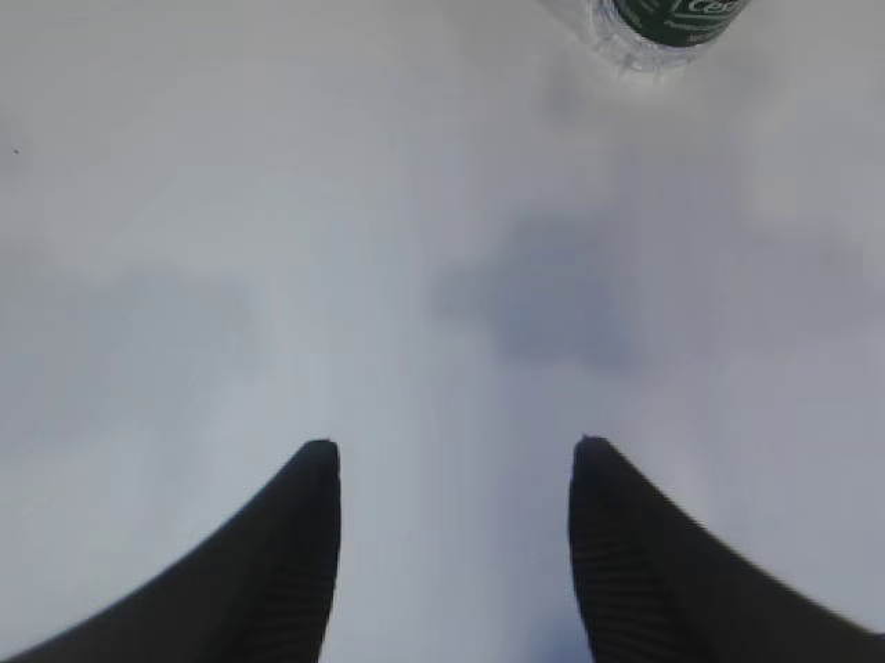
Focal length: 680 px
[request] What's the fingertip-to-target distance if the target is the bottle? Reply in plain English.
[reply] 23.3 cm away.
